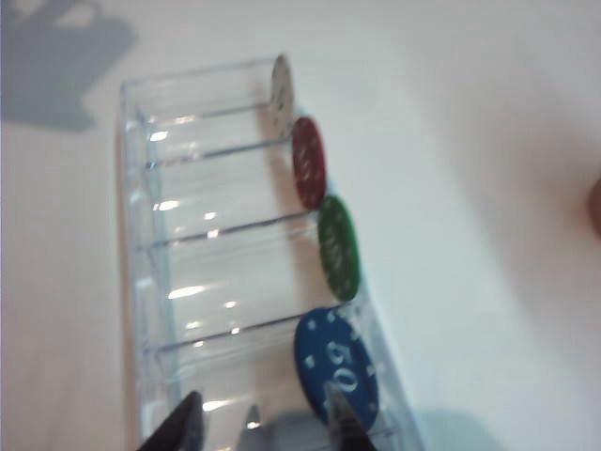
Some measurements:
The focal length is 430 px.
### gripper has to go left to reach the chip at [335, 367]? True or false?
False.

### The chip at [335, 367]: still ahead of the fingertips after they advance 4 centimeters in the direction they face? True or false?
False.

